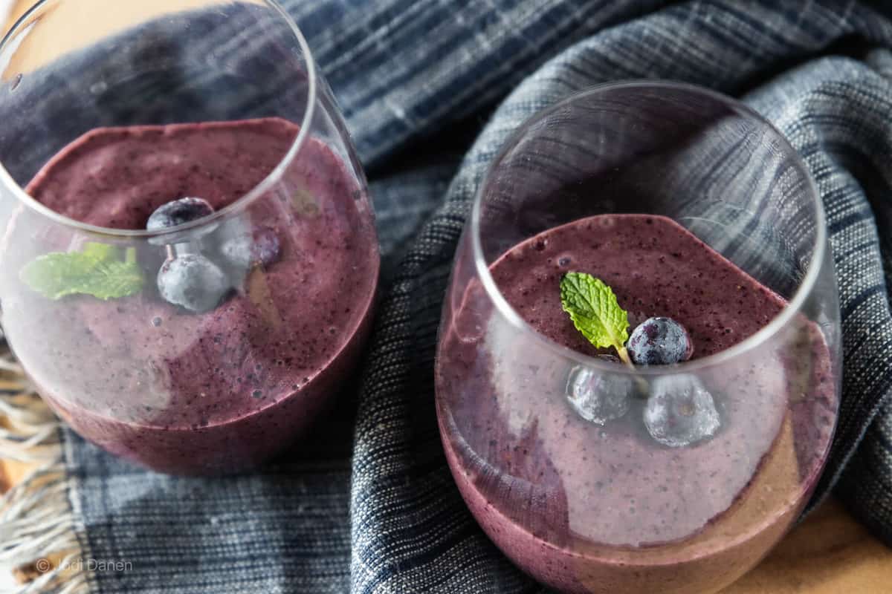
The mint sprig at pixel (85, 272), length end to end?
2.6 centimeters
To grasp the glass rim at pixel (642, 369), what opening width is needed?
6.7 centimeters
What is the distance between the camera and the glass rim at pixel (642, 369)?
31.1 centimeters
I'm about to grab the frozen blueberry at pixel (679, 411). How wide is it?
1.4 centimeters
